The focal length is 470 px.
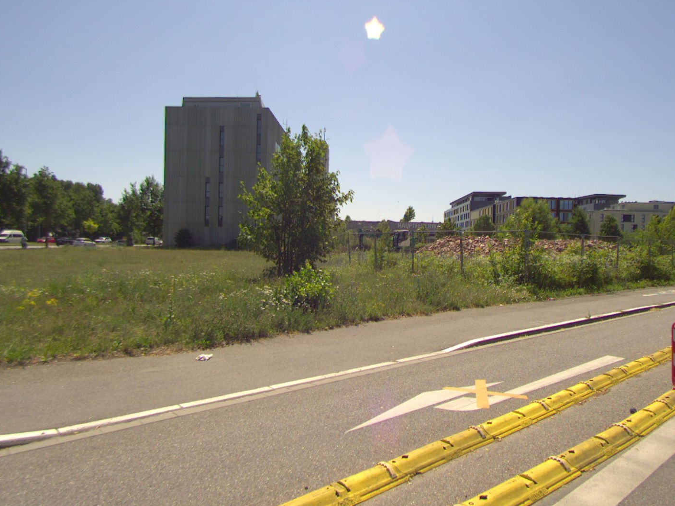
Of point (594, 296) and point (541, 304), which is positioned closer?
point (541, 304)

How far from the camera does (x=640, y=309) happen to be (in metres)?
12.1

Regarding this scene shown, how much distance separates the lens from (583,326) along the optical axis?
9399 millimetres

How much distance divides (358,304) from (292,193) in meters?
7.40

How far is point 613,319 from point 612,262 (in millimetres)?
9301

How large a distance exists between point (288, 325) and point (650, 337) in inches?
248

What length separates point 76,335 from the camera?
6.55 metres

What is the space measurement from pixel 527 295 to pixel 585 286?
4.67 meters

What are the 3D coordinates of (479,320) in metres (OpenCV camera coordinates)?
(2.83, 1.29, 9.38)

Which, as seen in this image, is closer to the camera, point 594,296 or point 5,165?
point 594,296

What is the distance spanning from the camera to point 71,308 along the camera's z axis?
28.2 ft

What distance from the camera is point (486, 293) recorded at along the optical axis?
40.1 feet

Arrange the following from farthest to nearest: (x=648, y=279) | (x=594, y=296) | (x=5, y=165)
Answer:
(x=5, y=165)
(x=648, y=279)
(x=594, y=296)

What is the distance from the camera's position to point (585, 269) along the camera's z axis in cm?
1633

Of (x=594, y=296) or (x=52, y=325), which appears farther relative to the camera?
(x=594, y=296)

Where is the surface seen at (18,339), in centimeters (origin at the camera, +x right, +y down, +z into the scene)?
(-426, 111, 649)

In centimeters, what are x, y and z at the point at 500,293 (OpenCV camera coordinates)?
(437, 104, 1257)

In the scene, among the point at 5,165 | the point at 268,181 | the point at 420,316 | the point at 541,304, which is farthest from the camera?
the point at 5,165

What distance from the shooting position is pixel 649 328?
930 centimetres

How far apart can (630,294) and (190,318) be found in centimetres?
1401

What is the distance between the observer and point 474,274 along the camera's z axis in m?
16.5

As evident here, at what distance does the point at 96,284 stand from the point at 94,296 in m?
1.38

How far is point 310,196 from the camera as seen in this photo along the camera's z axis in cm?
1717
